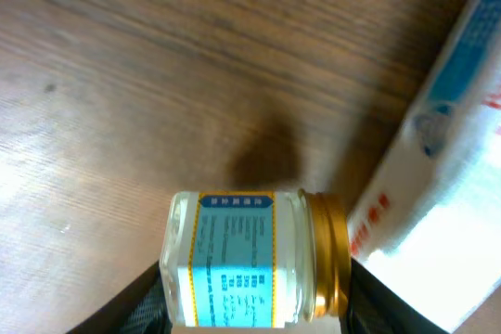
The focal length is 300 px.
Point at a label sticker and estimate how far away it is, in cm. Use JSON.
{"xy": [232, 263], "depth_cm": 7.2}
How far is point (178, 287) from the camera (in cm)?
7.4
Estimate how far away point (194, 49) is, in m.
0.100
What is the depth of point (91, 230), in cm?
13.8
